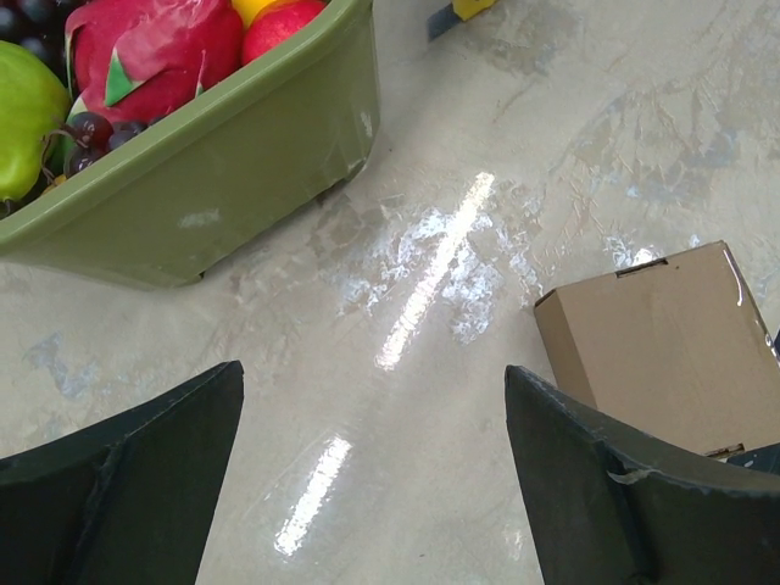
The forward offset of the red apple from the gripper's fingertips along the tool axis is 219 mm.
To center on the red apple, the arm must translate left.
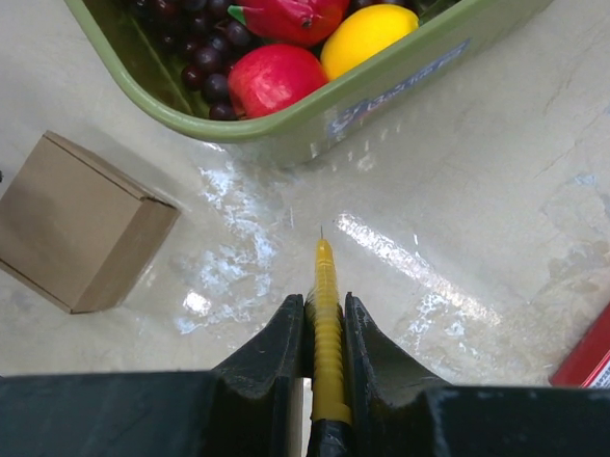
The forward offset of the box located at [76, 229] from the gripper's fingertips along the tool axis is 139 mm.
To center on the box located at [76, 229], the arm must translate left.
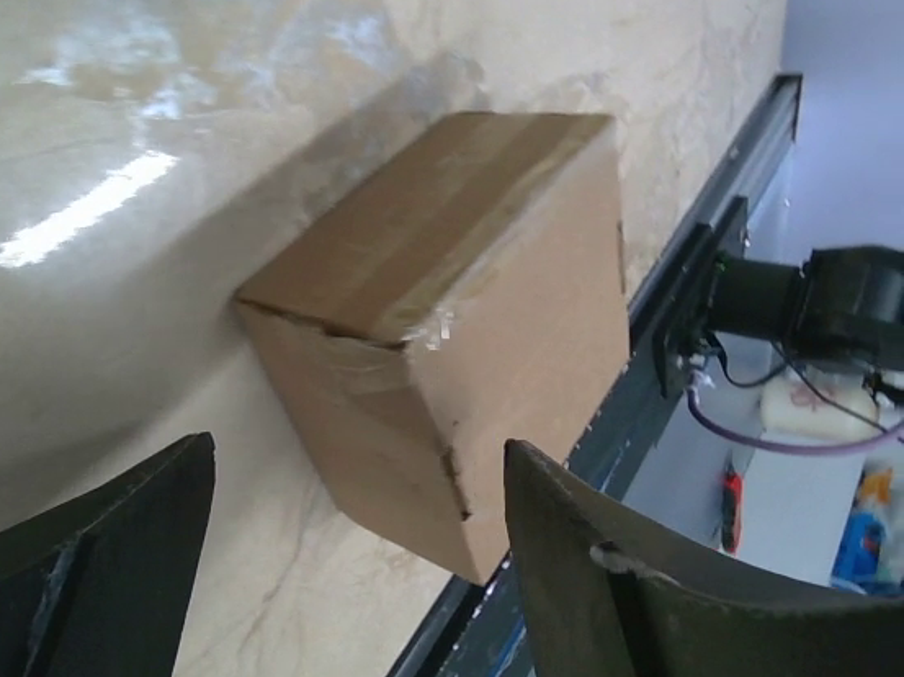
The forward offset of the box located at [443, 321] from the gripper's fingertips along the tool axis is 19 mm.
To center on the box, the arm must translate right.
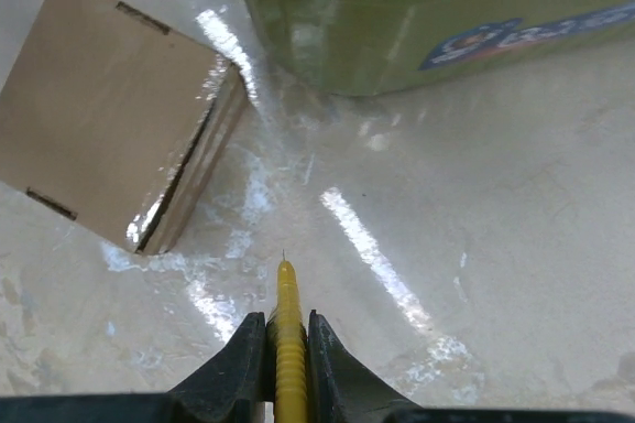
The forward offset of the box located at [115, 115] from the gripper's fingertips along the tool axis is 119 mm.
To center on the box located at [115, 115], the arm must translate left.
